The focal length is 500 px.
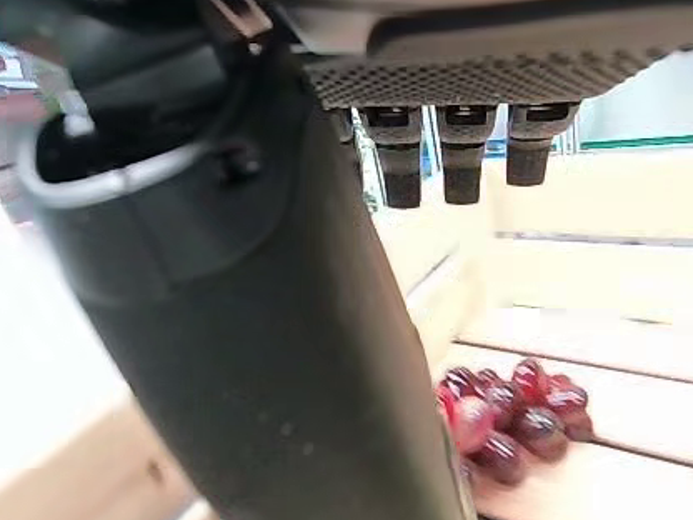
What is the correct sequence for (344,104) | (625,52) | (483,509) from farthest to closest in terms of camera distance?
(483,509) > (344,104) > (625,52)

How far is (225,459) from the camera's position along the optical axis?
0.251 ft

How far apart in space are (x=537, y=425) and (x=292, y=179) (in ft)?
0.860

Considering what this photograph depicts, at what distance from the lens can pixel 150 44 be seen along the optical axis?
5.8 centimetres

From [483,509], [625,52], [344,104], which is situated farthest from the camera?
[483,509]

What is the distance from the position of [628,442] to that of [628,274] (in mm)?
104

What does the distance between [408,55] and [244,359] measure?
0.045 m

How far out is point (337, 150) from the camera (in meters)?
0.067

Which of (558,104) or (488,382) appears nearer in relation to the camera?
(558,104)

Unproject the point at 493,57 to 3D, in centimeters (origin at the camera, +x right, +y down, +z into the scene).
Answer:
(2.0, -2.8, 6.5)

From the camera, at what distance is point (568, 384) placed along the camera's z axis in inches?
11.65

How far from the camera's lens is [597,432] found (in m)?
0.282

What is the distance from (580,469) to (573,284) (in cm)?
12.2

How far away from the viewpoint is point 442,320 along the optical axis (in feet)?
1.294

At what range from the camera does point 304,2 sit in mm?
56

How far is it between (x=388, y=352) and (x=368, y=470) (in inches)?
0.78

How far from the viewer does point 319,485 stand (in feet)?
0.263

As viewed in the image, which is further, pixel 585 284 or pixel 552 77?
pixel 585 284

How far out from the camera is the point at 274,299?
0.065 m

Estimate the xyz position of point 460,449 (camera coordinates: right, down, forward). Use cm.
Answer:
(6.3, 10.3, 27.1)

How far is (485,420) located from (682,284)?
15.0 cm

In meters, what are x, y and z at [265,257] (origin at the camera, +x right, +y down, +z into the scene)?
(-0.010, 0.000, 0.063)

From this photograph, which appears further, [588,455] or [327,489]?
[588,455]
